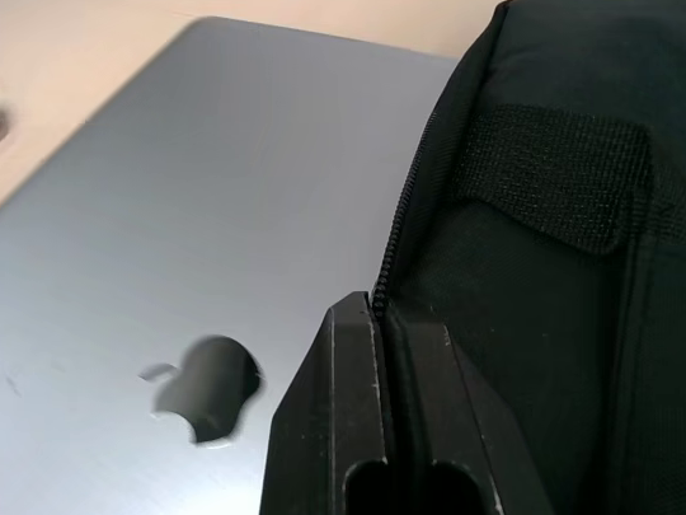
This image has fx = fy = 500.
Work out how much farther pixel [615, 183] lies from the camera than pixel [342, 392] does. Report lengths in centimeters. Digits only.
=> 5.7
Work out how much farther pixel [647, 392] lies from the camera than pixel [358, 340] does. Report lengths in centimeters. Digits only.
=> 2.1
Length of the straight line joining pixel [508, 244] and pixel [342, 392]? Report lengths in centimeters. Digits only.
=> 6.9
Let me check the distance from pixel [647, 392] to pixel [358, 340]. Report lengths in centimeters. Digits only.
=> 6.2
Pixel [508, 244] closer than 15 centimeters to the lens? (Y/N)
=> Y.
